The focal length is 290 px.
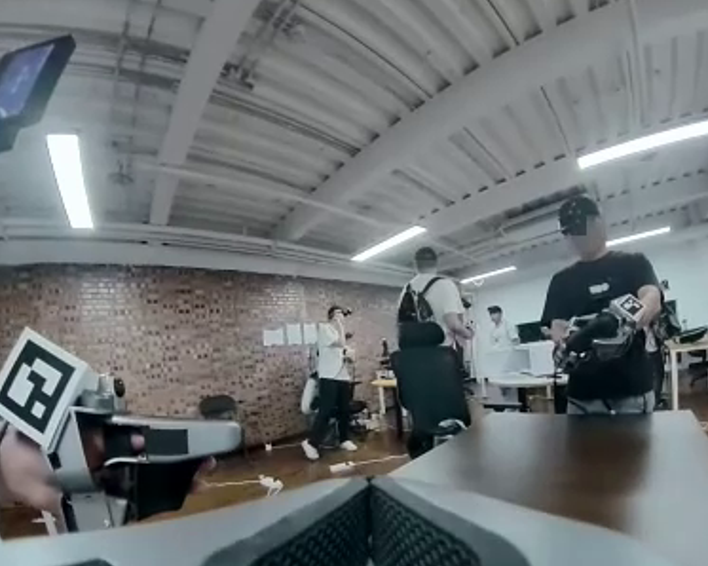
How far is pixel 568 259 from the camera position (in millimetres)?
4665

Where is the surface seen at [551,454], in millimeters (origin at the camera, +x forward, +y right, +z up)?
(582, 539, -446)

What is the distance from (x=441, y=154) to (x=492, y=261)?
3.481 meters

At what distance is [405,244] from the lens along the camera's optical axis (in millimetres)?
4725

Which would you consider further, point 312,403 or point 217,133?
point 312,403

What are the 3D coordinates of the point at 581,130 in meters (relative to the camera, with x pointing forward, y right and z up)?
(2.286, 2.204, 1.625)

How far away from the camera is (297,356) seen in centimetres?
402.3

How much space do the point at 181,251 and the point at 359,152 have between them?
2.420m

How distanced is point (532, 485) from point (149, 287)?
12.585 ft

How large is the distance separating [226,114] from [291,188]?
122.2 cm

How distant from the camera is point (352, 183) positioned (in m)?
2.778

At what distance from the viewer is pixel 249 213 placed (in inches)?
144.16

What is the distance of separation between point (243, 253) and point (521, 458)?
3.923m

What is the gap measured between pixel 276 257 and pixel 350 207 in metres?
1.299

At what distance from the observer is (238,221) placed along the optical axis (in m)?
3.811

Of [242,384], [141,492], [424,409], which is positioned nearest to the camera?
[141,492]

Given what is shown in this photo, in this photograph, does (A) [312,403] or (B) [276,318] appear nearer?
(A) [312,403]

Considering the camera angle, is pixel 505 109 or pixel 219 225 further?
pixel 219 225

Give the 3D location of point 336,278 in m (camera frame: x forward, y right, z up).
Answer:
(4.831, -0.287, 0.085)

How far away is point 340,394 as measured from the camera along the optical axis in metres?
3.130

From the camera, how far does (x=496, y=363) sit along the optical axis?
2245 mm

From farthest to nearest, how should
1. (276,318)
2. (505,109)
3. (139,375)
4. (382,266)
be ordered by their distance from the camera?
(382,266), (276,318), (139,375), (505,109)

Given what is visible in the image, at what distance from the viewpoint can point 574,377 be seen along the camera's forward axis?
908mm
